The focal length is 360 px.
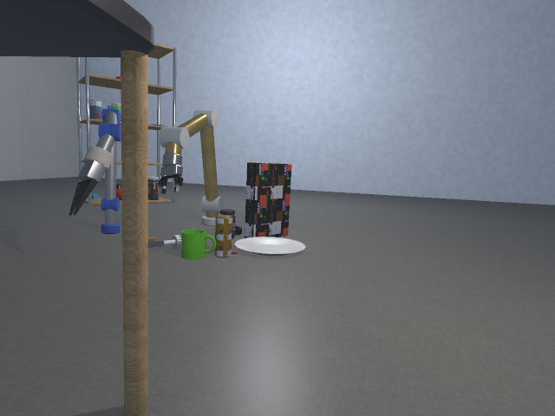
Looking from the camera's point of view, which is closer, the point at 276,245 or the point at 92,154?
the point at 92,154

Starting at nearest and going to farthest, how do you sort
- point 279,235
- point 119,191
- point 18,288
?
point 18,288, point 279,235, point 119,191

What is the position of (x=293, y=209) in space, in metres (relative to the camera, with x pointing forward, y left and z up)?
(2.374, -0.107, -0.009)

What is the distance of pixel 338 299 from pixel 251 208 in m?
0.62

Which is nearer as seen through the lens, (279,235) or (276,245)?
(276,245)

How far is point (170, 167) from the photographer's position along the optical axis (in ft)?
4.22

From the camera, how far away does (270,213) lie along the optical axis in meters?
1.44

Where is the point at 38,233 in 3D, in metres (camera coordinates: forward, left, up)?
(1.354, 0.909, -0.097)

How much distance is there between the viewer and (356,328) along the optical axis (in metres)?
0.70

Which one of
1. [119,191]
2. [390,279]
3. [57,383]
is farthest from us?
[119,191]

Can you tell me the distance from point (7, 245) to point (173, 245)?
53.2 cm

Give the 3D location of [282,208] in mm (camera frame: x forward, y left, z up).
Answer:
(1485, -20, -2)

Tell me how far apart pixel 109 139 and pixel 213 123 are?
547 millimetres

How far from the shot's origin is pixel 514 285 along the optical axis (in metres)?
1.01

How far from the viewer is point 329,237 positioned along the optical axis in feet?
5.08

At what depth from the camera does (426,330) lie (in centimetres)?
70.8

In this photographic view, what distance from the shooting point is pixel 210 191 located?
1645 millimetres

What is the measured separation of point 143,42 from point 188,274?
716 millimetres

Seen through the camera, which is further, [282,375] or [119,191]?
[119,191]

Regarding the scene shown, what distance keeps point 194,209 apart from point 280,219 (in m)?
0.85

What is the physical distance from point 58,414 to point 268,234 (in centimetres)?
104.2

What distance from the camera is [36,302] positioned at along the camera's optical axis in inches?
29.61

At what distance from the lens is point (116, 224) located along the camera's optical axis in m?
1.42
